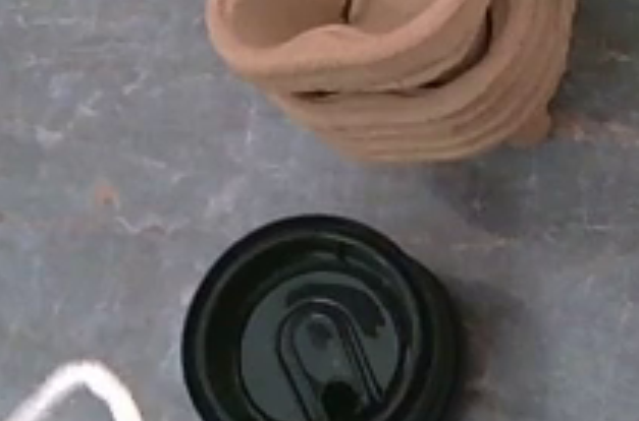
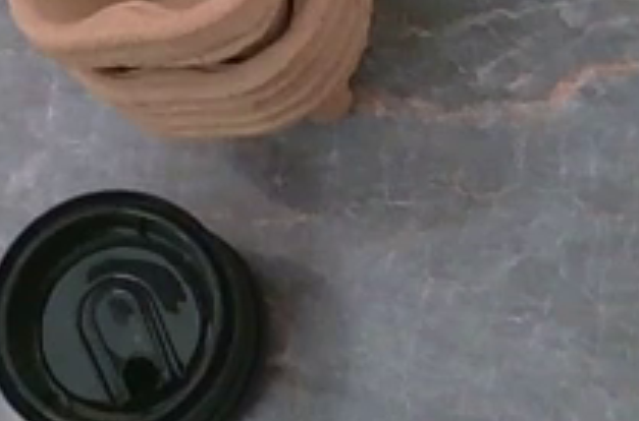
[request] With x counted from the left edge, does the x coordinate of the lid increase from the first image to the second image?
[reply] no
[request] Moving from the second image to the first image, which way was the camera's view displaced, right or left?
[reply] left
